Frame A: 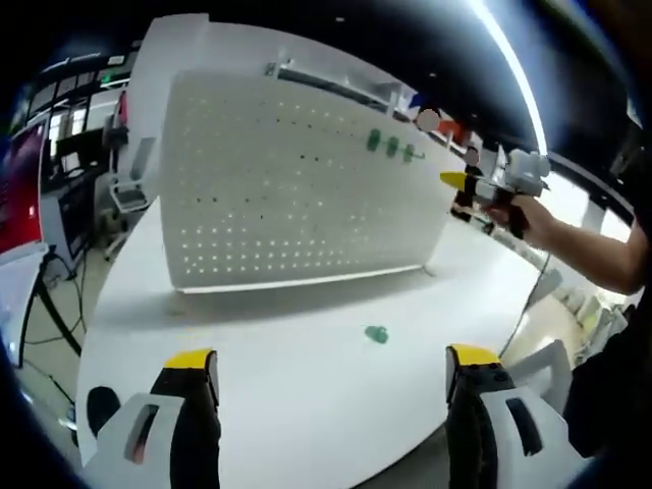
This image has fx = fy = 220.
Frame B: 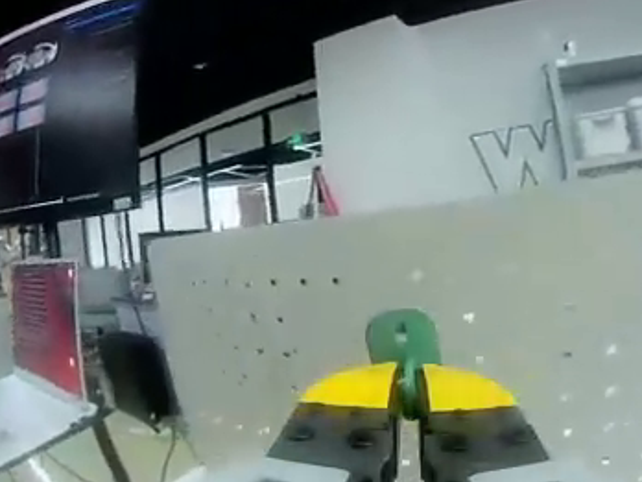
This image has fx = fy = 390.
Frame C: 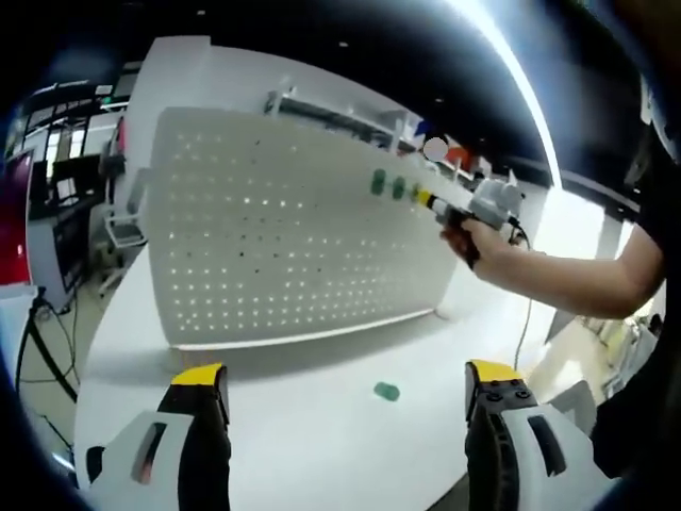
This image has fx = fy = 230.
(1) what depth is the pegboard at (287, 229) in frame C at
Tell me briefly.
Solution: About 31.9 centimeters.
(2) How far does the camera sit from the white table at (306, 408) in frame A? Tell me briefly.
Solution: Close to 22.5 centimeters.
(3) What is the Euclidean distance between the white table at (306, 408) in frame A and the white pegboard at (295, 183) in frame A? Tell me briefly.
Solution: Around 33.2 centimeters.
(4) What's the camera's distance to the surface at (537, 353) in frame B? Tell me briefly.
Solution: Roughly 17.7 centimeters from the viewpoint.
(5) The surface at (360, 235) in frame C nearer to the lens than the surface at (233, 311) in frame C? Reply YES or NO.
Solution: NO
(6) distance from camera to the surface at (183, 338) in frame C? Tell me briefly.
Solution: Close to 29.3 centimeters.
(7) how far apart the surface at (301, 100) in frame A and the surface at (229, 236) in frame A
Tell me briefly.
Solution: approx 24.4 centimeters
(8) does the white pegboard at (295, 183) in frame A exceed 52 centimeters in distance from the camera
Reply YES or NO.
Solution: NO
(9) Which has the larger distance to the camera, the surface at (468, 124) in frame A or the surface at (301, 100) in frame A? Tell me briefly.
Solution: The surface at (468, 124) in frame A is the farther one.
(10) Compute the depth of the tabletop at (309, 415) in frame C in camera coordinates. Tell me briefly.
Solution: Roughly 26.9 centimeters.
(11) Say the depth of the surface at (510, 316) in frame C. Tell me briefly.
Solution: I'd say 71.8 centimeters.
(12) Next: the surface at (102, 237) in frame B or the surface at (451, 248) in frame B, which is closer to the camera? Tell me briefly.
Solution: That's the surface at (451, 248) in frame B.
